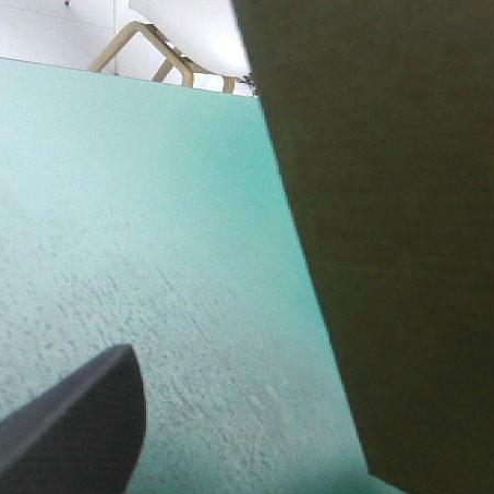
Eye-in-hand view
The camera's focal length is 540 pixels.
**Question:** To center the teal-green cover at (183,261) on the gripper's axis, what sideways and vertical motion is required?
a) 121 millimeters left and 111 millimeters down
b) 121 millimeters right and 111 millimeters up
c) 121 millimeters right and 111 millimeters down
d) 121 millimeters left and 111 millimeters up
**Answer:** a

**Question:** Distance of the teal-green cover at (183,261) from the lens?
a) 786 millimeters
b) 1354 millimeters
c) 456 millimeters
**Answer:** c

